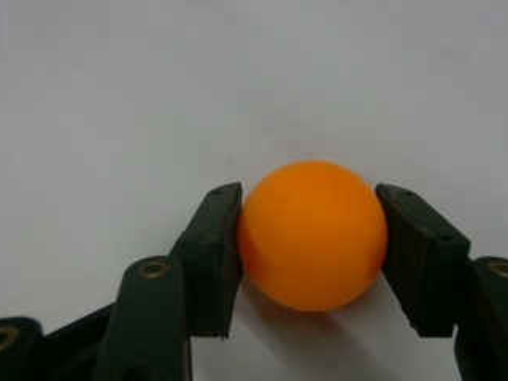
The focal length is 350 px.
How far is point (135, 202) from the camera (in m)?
0.115
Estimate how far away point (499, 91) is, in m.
0.140
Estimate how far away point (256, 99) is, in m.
0.133
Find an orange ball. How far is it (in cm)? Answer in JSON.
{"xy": [311, 234], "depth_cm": 6.6}
